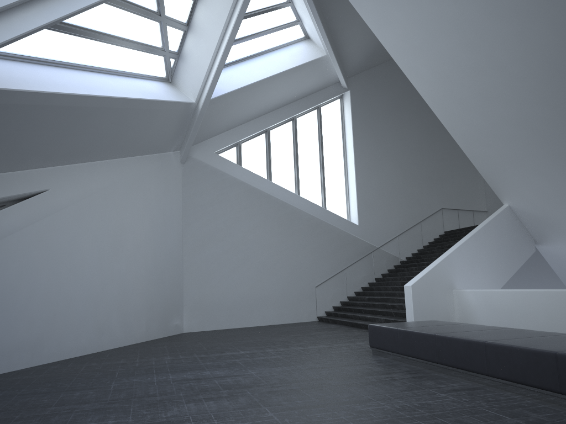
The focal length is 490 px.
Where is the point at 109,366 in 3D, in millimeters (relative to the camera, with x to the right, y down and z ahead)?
(-3281, 2926, 9251)

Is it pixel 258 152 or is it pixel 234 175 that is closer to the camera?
pixel 234 175

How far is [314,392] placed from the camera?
6396 mm

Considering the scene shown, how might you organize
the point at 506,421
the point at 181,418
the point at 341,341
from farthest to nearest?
the point at 341,341
the point at 181,418
the point at 506,421

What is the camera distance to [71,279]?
430 inches

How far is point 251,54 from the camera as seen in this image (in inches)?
666

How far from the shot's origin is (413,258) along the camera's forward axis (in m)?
20.8

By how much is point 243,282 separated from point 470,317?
765 cm

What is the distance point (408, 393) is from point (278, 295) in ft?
38.7

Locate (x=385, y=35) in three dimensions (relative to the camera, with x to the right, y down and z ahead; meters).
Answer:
(2.65, -4.56, 12.65)

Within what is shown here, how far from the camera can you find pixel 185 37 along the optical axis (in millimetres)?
13871

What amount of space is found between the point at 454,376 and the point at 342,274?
12.4 metres

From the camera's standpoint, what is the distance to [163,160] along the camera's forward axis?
15.4 m

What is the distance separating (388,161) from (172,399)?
1720 cm

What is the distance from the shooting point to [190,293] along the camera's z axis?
16017 millimetres

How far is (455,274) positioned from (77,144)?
33.5ft

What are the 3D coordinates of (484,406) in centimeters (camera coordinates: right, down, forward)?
(221, 213, 538)

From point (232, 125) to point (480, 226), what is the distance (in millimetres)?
8980

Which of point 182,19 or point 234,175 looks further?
point 234,175

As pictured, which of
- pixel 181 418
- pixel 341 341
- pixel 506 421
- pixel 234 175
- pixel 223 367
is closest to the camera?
pixel 506 421

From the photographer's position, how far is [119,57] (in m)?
12.1

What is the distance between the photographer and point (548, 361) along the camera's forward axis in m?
5.37

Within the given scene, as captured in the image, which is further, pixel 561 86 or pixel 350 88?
pixel 350 88
